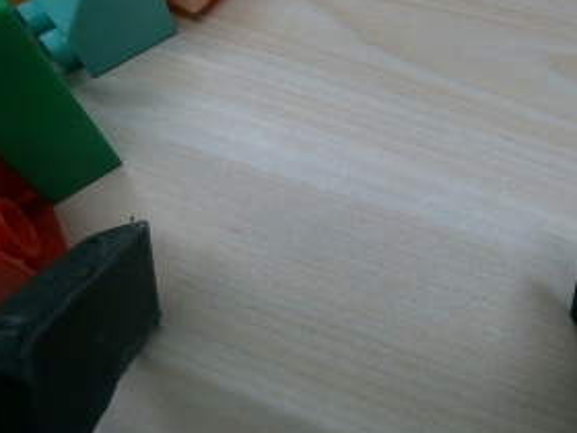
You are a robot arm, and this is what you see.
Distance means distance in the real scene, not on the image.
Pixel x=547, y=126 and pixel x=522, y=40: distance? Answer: ~3.3 cm
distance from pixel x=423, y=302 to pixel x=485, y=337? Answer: approx 1.5 cm
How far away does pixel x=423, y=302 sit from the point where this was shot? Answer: Maybe 9.7 cm.
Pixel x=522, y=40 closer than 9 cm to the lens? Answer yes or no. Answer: No
